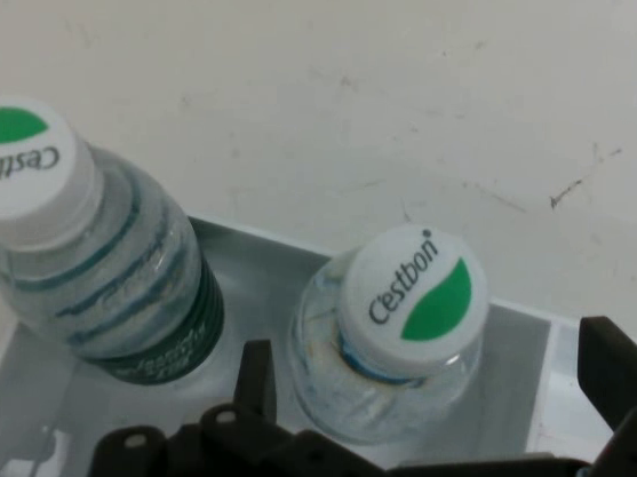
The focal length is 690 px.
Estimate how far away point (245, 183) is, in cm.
35.8
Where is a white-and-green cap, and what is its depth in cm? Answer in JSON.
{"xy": [413, 303], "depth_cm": 14.5}
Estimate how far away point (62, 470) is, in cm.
31.2
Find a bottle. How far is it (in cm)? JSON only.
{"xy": [98, 265], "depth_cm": 18.6}
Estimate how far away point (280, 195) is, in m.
0.356
